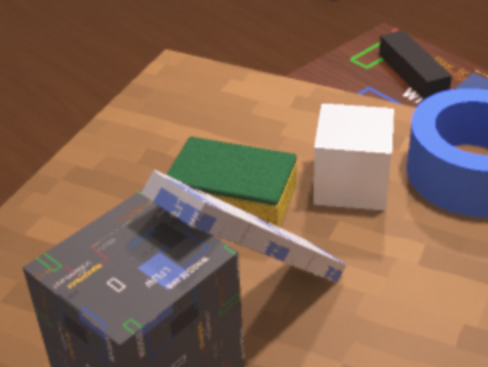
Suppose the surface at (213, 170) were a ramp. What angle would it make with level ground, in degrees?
0
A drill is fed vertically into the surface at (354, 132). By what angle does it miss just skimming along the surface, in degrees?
90
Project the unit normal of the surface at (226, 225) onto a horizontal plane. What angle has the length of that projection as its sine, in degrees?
90
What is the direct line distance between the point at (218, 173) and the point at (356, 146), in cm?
11
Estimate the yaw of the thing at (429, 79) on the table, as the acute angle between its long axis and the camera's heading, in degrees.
19
